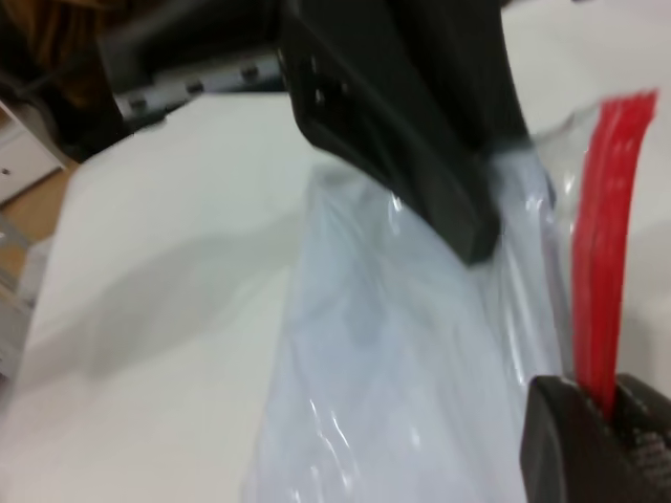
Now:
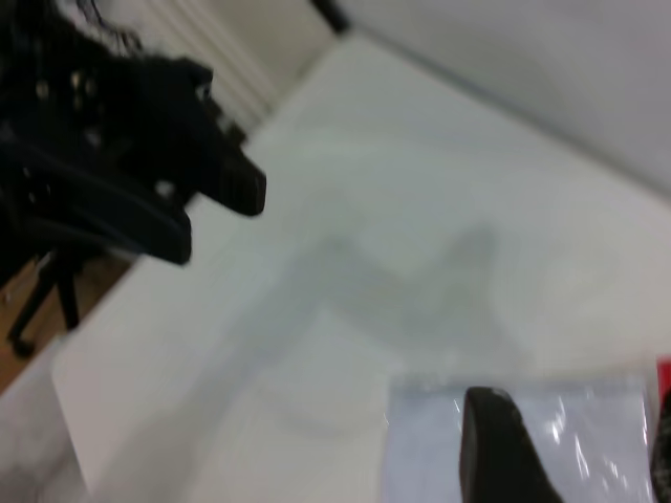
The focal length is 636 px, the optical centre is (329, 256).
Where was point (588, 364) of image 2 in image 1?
out of view
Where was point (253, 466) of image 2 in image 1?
[214, 299]
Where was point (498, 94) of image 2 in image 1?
out of view
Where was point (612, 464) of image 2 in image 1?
out of view
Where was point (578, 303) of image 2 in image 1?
out of view
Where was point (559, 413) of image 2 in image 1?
out of view
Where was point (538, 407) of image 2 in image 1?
[667, 321]
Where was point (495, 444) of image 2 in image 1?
on the gripper
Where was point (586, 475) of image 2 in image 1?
out of view
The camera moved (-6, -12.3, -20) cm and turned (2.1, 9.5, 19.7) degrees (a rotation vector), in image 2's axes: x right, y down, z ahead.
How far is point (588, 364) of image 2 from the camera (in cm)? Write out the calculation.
Match in image 1: out of view, so can't triangulate
Depth by eye ≈ 49.7 cm
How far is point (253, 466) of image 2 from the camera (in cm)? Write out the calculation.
Match in image 1: (214, 299)
Lens distortion: small
Corrected for the turn = (214, 299) rotated by (-2.1, -9.5, -19.7) degrees = (129, 381)
Parallax in x = 129 - 253 = -124 px
Pixels from centre = 129 - 329 = -200 px
Depth = (focal length · move right - pixels from centre · move ahead) / parallax = (636 · (-6) - (-200) · (-20)) / (-124) = (-3816 - 4000) / (-124) = -7816 / (-124) = 63.0 cm
